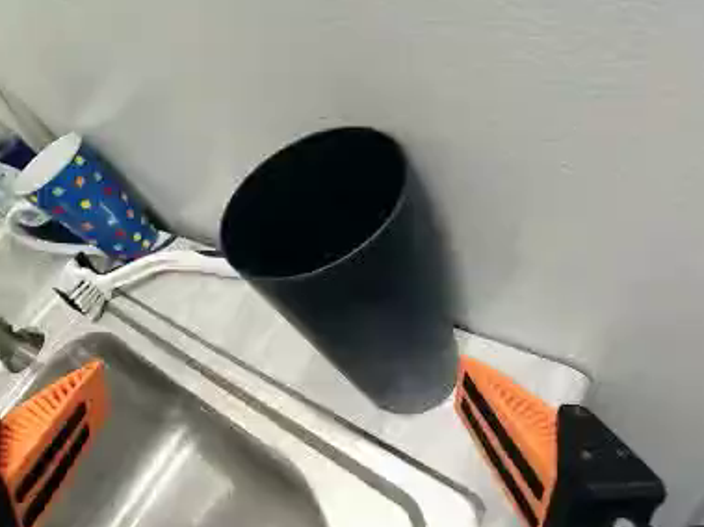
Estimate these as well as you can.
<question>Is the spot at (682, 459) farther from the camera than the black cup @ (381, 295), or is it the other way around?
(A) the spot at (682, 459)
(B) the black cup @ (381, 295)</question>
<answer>(A)</answer>
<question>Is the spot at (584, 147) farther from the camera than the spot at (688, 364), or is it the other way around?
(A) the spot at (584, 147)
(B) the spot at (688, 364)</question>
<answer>(B)</answer>
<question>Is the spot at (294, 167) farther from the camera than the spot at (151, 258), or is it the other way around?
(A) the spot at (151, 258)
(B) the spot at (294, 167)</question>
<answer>(A)</answer>
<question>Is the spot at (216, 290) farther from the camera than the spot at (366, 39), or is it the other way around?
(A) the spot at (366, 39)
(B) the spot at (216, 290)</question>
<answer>(B)</answer>
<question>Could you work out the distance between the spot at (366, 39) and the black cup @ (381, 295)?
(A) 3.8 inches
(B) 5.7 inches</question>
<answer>(A)</answer>
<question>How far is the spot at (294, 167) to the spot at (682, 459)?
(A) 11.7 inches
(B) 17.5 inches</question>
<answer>(A)</answer>
